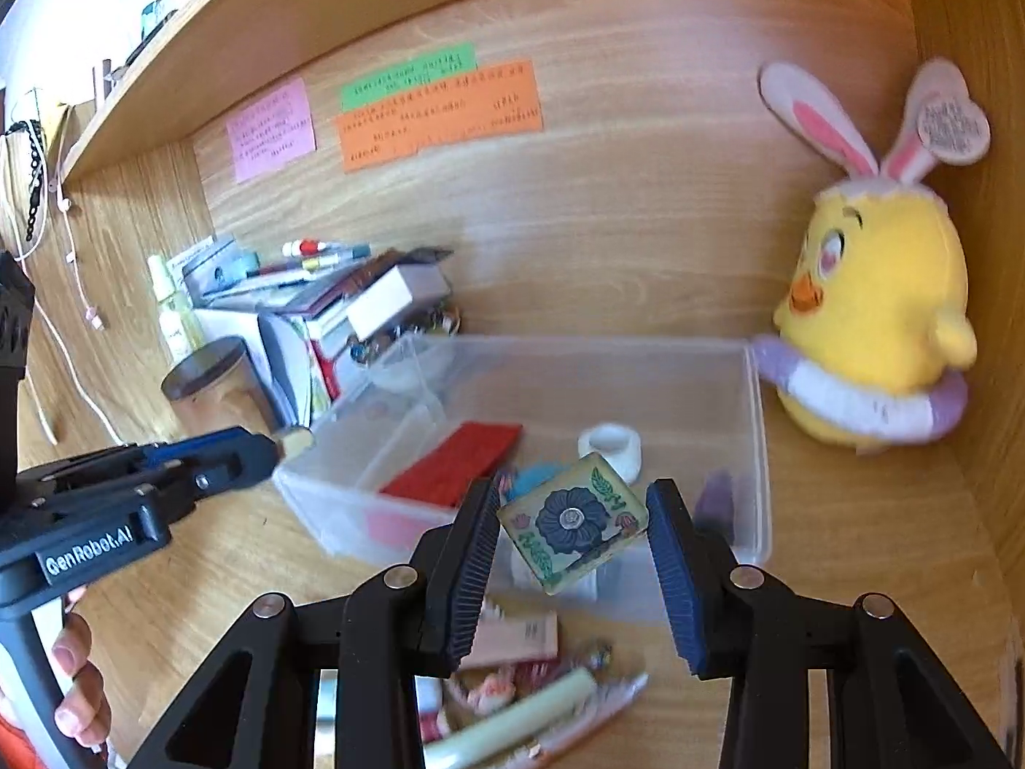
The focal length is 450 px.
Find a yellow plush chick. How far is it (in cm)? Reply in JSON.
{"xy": [870, 321], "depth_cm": 20.4}
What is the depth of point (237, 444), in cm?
14.0
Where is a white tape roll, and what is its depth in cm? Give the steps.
Pixel: (615, 442)
Edge pixels: (585, 430), (641, 463)
Span in the image = sqrt((641 - 585)**2 + (463 - 430)**2) = 65 px
Physical span ~ 4.1 cm
Depth = focal length * physical span / span in the image = 450 * 4.1 / 65 = 28.4 cm
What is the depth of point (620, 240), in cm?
36.6
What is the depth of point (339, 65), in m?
0.308
